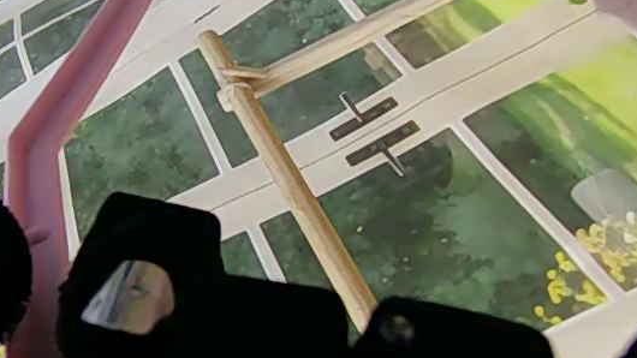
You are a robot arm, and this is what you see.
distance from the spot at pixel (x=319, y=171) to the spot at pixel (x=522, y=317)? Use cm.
approx. 22.0 cm
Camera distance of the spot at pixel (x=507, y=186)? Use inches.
approx. 23.3 in
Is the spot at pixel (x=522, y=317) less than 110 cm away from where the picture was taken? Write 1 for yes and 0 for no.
1
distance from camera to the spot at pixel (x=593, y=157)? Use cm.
approx. 59.4 cm
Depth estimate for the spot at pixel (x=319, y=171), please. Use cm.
approx. 64.0 cm
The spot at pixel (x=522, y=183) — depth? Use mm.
approx. 591 mm
